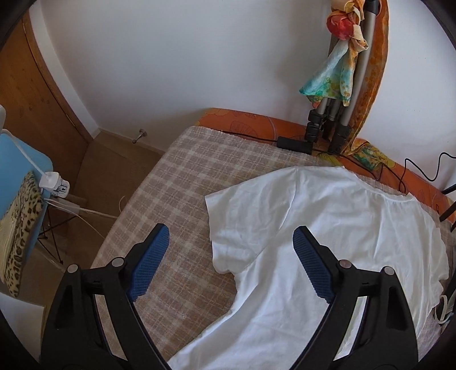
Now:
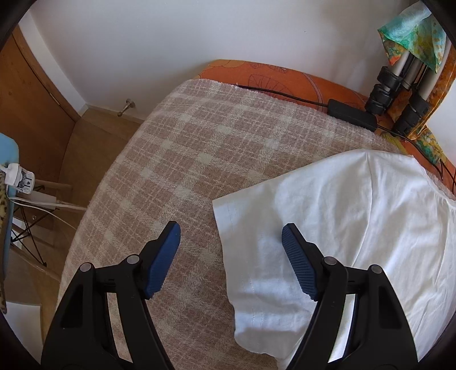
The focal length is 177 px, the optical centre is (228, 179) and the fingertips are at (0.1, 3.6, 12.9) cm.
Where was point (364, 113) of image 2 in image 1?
[304, 142]
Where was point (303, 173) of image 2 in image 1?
[251, 181]
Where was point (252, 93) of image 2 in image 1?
[231, 137]
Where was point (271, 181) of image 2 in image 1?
[234, 186]
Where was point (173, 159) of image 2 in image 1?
[184, 176]
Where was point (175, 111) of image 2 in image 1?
[185, 148]
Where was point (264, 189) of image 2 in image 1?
[230, 190]
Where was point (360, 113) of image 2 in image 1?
[300, 143]
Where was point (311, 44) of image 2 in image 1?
[270, 97]
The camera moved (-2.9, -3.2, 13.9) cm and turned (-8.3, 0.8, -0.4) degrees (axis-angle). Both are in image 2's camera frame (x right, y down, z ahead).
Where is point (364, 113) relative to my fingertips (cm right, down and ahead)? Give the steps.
Match in image 1: (304, 142)
Lens distortion: too large to triangulate
Depth ≈ 15.6 cm
Right of the camera ≈ 16.5 cm
Down from the camera ≈ -8.1 cm
From the fingertips = (right, down, depth) - fingertips = (16.5, -8.1, 15.6) - (0.1, 3.6, 12.9) = (16.4, -11.7, 2.7) cm
Is that point where the fingertips would close? no
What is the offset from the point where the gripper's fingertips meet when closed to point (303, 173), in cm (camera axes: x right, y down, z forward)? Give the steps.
Match in image 1: (251, 181)
Lens distortion: too large to triangulate
Depth ≈ 13.7 cm
Right of the camera ≈ 6.1 cm
Down from the camera ≈ -0.5 cm
From the fingertips = (right, down, depth) - fingertips = (6.1, -0.5, 13.7) - (0.1, 3.6, 12.9) = (6.0, -4.1, 0.8) cm
Is that point where the fingertips would close? no
